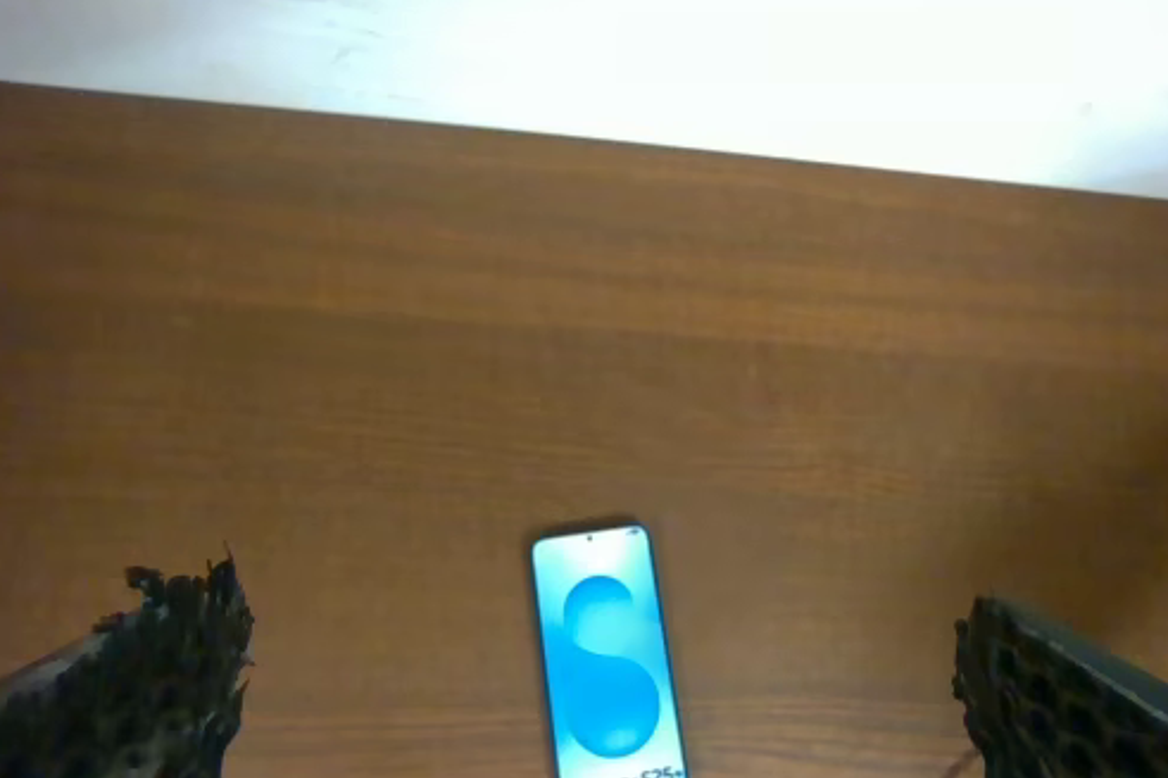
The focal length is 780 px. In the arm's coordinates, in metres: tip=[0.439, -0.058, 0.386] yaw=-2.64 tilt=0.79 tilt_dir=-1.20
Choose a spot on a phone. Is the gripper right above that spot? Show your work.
Phone: pixel (612, 707)
Where the gripper would land: (530, 624)
Gap right in the image ≈ 0.050 m
Gap up in the image ≈ -0.046 m
Image right, in the arm's axes = (cos(yaw), sin(yaw)) = (cos(-2.64), sin(-2.64)) = (-0.877, -0.481)
Image up, in the arm's axes = (-sin(yaw), cos(yaw)) = (0.481, -0.877)
Move = gap right × image right + gap up × image up = 0.050 × (-0.877, -0.481) + (-0.046) × (0.481, -0.877) = (-0.066, 0.016) m
Target = tip + move = (0.439, -0.058) + (-0.066, 0.016) = (0.373, -0.042) m
Length of the move = √((-0.066)² + 0.016²) = 0.068 m
Lined up (within 0.02 m)? 0.068 ≥ 0.02, so no
